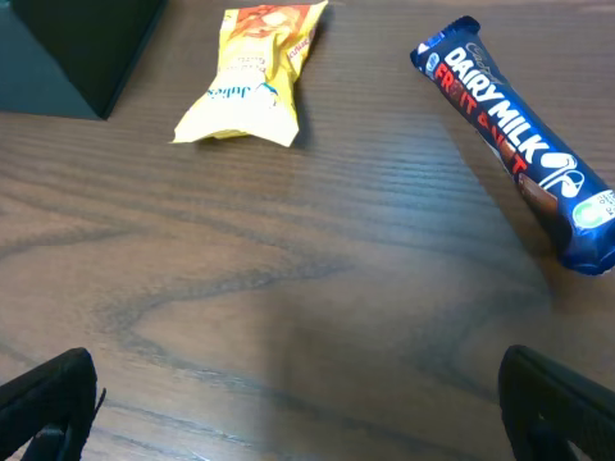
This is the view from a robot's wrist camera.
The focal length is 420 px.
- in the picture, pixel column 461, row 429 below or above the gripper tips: below
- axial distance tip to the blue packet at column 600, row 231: 7 centimetres
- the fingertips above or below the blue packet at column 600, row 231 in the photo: below
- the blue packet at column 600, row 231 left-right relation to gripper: right
